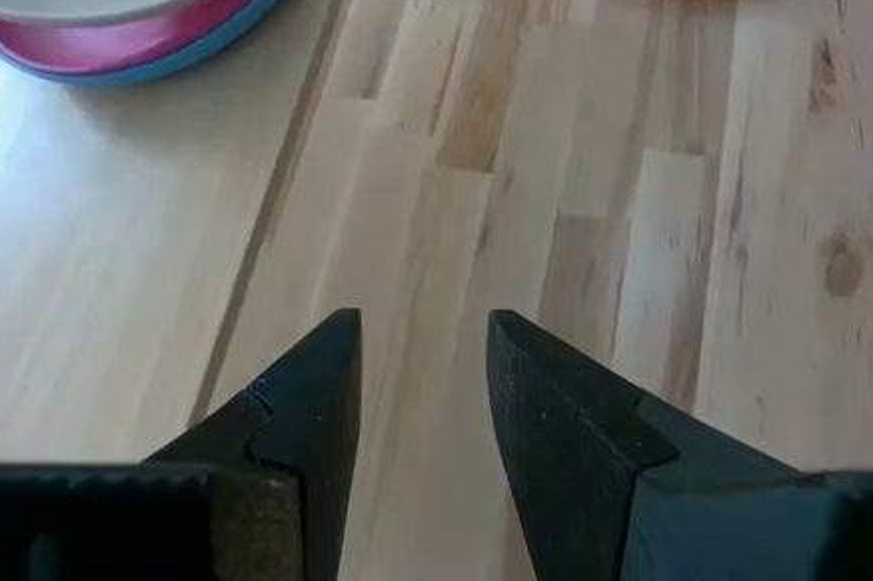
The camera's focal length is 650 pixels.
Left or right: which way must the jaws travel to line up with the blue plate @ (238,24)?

left

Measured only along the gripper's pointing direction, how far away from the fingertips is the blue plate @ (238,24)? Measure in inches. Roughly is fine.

~8 in

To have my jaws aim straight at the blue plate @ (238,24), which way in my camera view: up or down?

up

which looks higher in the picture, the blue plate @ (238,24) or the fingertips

the blue plate @ (238,24)

